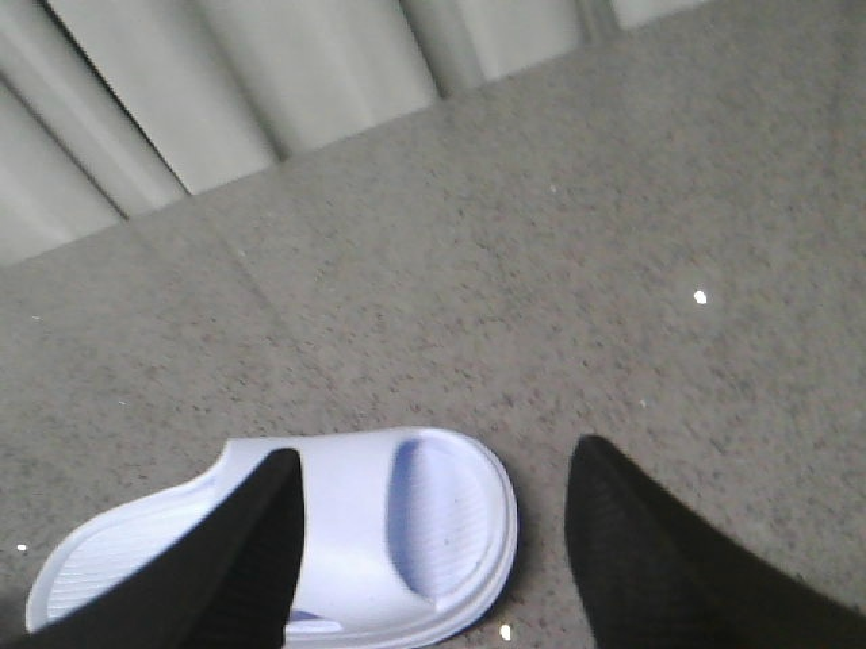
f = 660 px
Alignment to the slipper near (410, 544), two components please: lateral and vertical. Reply in plain English. 0.010 m to the left and 0.120 m down, then it's aligned.
Along the gripper's forward direction, how far do the fingertips have left to the slipper near (410, 544)? Tell me briefly. Close to 0.130 m.
